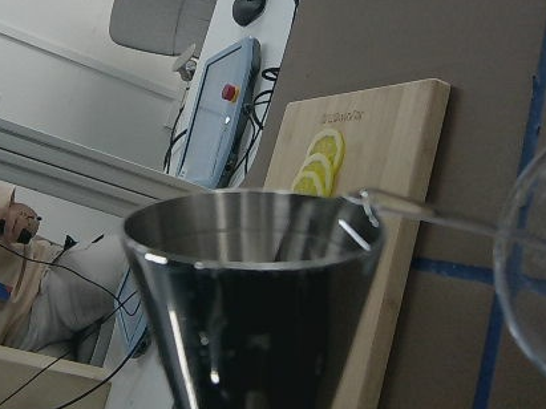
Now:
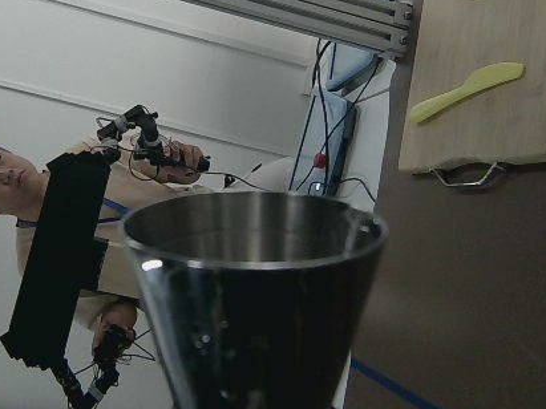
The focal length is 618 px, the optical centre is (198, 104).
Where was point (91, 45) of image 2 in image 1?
out of view
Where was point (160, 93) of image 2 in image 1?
[16, 112]
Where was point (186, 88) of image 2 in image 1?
[46, 109]
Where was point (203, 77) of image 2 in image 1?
[65, 99]
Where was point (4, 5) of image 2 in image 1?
out of view
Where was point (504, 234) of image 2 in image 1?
out of view
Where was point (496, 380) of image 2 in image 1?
out of view
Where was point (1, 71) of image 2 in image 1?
out of view
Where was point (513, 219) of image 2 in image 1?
out of view
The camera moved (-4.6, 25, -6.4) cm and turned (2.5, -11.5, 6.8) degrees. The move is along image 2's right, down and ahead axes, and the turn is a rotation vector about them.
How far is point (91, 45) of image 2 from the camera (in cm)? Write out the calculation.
Match in image 1: out of view, so can't triangulate
Estimated depth ≈ 270.7 cm
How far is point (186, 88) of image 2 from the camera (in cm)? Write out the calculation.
Match in image 1: (46, 109)
Lens distortion: small
Without the rotation = (46, 109) rotated by (-2.5, 11.5, -6.8) degrees = (176, 146)
Parallax in y = 146 - 88 = 58 px
Pixels from centre = 146 - 104 = 42 px
Depth = (focal length × move down - pixels from centre × move ahead) / parallax = (618 × 25 - 42 × (-6.4)) / 58 = (15450 - (-268.8)) / 58 = 15718.8 / 58 = 271.0 cm
